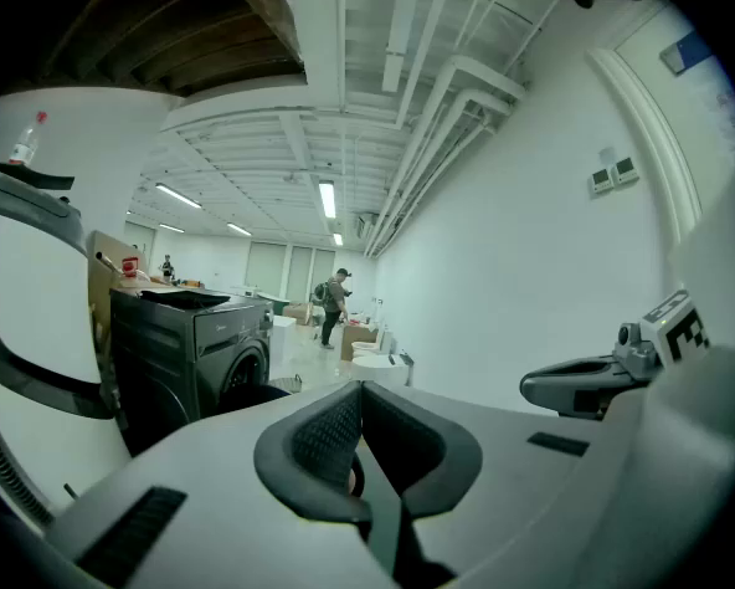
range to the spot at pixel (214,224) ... 459 cm.
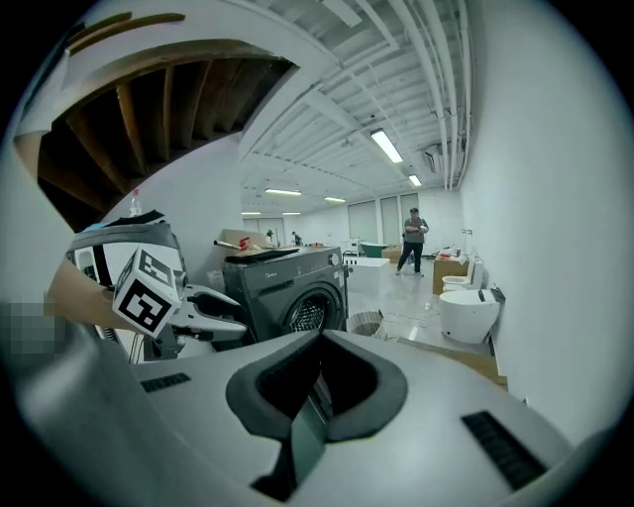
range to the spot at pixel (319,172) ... 413 cm.
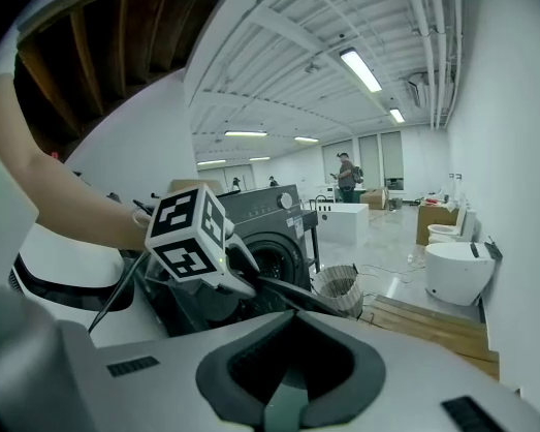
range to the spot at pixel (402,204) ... 471 cm.
